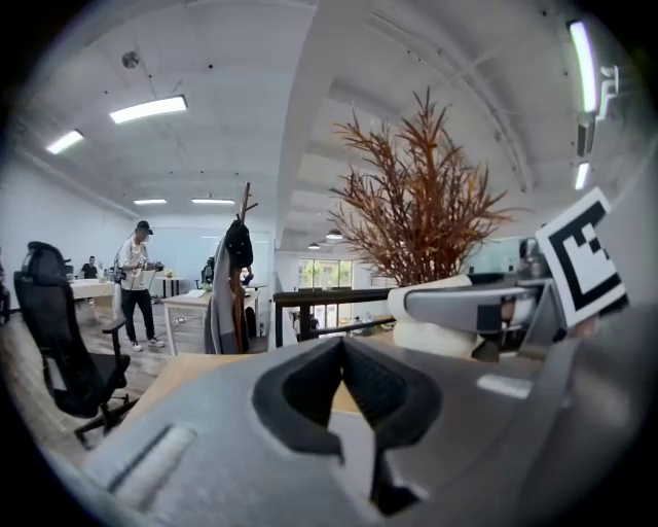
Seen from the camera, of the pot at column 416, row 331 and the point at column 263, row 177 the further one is the point at column 263, row 177.
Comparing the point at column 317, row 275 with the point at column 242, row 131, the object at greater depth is the point at column 317, row 275.
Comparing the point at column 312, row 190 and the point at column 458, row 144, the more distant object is the point at column 312, row 190.
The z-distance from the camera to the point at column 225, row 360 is 51 centimeters.
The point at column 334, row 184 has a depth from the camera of 428 centimeters.
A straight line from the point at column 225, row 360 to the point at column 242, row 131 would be 358 centimeters long.
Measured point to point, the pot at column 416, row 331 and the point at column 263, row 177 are 478 centimeters apart.
